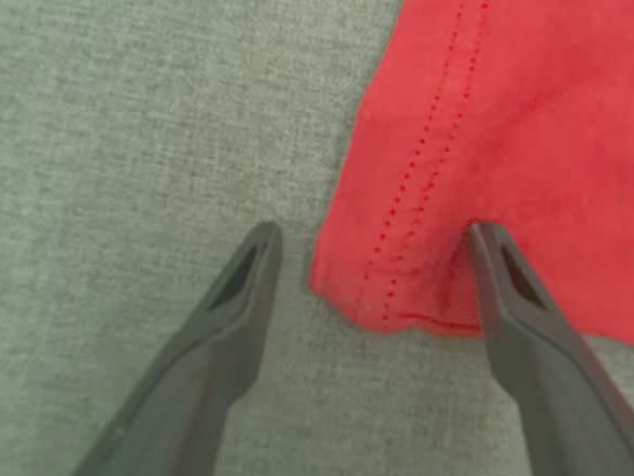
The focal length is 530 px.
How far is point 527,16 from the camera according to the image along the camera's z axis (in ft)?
0.342

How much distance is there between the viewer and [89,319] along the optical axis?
0.316 feet

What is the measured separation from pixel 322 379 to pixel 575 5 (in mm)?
96

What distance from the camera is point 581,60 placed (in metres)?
0.107

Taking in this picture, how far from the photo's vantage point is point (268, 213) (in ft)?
0.326

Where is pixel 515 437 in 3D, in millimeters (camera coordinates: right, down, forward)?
(36, 37, 97)

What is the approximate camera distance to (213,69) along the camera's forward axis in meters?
0.103

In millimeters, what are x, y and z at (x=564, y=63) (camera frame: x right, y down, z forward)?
(53, -37, 106)

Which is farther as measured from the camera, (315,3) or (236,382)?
(315,3)

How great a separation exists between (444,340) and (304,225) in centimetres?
3.4

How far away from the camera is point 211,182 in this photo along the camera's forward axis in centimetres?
10.0

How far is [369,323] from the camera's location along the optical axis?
0.095 m

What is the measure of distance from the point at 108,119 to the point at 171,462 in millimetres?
64

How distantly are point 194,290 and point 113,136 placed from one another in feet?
0.106

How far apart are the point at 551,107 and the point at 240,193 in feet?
0.217

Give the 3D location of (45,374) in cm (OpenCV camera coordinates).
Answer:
(-4.5, 2.3, 9.5)

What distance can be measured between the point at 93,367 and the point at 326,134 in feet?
0.190

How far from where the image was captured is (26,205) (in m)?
0.098

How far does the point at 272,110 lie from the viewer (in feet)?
0.335

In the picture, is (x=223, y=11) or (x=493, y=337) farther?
(x=223, y=11)
